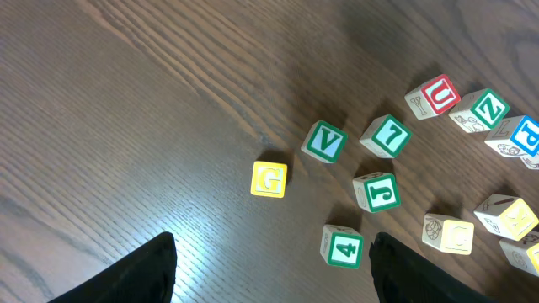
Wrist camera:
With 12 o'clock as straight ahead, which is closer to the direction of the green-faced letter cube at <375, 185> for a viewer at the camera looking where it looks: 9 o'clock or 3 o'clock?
3 o'clock
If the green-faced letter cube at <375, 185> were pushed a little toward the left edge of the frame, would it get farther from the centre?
no
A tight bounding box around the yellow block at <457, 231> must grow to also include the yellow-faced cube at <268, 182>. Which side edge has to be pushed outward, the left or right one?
left
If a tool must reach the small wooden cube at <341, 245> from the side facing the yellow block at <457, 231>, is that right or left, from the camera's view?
right
